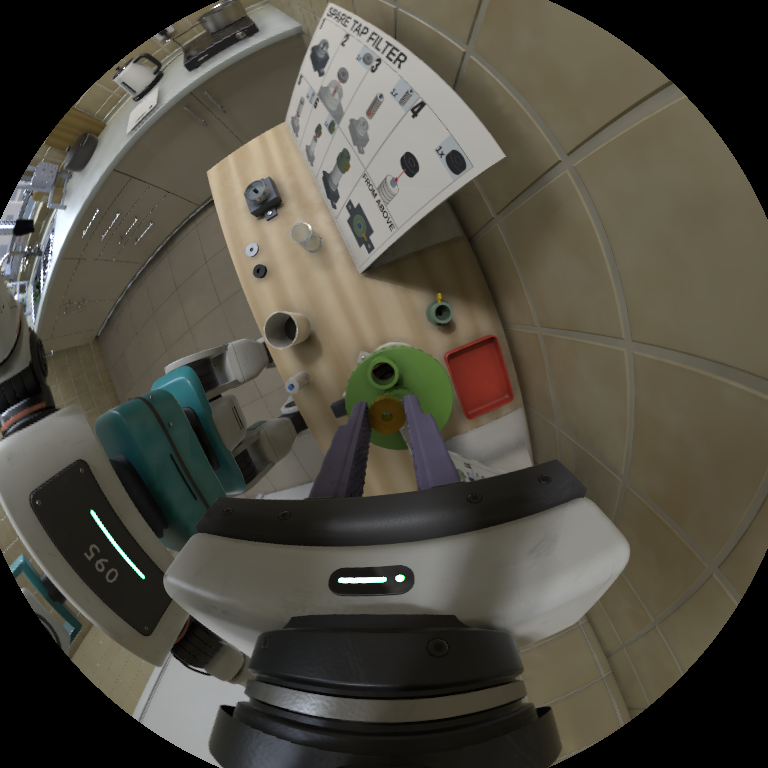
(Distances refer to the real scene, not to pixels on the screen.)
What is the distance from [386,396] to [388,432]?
1.14 inches

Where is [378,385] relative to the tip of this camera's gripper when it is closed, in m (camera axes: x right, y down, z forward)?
(-0.008, -0.021, 0.045)

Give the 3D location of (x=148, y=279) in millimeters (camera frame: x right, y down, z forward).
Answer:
(-1696, -752, 1131)

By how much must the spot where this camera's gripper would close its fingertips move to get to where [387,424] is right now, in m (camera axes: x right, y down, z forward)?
(0.000, 0.009, -0.010)

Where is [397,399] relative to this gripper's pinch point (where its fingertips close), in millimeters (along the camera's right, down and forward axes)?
(8, -11, -10)

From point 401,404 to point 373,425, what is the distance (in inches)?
1.10

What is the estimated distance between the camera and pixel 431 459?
0.352ft

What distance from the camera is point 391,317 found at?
411 mm

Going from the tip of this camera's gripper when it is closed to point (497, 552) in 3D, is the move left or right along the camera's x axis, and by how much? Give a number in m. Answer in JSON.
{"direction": "right", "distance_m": 0.023}

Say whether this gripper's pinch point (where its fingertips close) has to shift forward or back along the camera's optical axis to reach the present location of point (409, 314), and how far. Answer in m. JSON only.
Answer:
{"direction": "forward", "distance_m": 0.202}

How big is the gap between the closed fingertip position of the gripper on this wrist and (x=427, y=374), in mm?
80

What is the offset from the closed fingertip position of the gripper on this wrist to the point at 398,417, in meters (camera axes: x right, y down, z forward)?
(0.009, 0.003, -0.012)

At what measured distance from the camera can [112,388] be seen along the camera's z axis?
1.336 metres

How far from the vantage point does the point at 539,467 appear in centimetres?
7.0

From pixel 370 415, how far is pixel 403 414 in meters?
0.026

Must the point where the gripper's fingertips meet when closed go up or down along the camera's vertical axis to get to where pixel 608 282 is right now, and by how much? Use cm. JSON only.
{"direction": "up", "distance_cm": 10.7}

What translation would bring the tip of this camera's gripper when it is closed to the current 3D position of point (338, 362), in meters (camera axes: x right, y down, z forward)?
(-0.082, -0.060, 0.227)

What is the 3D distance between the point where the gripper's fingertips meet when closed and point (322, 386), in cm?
26.5

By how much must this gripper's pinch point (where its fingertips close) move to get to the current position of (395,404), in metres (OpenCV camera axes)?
(0.006, -0.007, -0.015)

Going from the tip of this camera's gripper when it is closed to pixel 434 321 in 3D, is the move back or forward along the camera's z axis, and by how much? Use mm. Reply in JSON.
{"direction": "forward", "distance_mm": 187}
